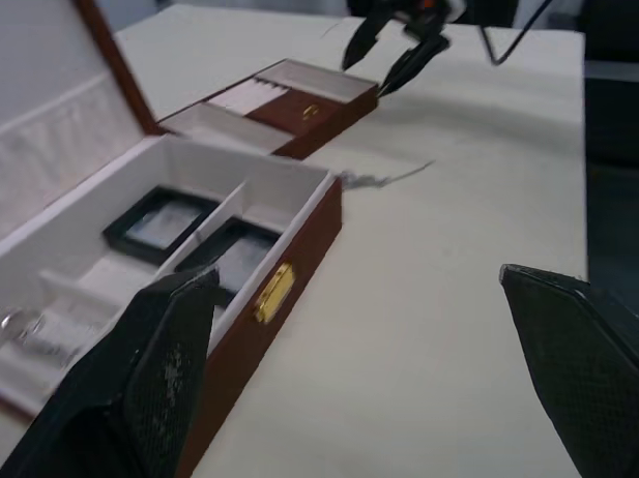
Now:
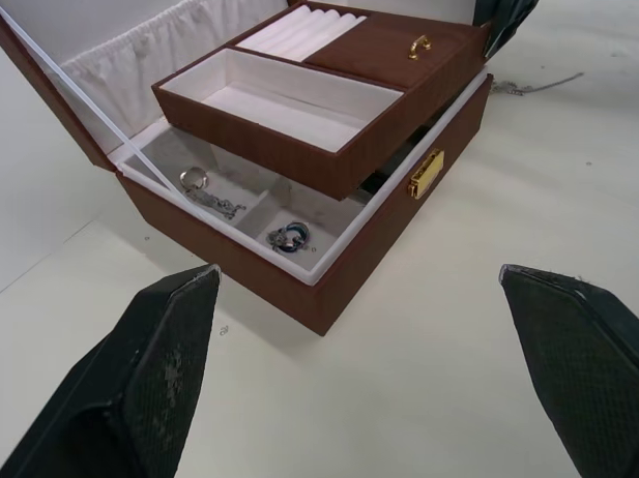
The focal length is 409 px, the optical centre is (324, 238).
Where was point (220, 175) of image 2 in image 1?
[57, 312]
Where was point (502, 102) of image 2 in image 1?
[360, 197]
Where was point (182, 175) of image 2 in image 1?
[4, 322]
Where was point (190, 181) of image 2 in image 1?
[16, 327]
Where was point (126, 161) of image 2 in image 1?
out of view
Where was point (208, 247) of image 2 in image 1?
[19, 419]
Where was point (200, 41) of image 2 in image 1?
[21, 171]
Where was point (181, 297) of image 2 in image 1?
on the gripper
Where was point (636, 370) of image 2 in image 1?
on the gripper
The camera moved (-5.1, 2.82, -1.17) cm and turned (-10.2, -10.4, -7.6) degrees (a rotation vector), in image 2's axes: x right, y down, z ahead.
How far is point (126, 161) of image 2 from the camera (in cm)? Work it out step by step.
Same point in image 1: out of view, so can't triangulate
Estimated depth ≈ 26.8 cm
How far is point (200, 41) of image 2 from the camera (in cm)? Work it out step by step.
Same point in image 1: (21, 171)
Lens distortion: small
Without the rotation = (21, 171) rotated by (10.2, 10.4, 7.6) degrees = (126, 71)
Disparity in x = 126 - 200 = -74 px
Pixels from centre = 126 - 324 = -198 px
Depth = (focal length * move right - pixels from centre * move ahead) / disparity = (409 * (-5.1) - (-198) * (-1.17)) / (-74) = (-2085.9 - 231.66) / (-74) = -2317.56 / (-74) = 31.3 cm
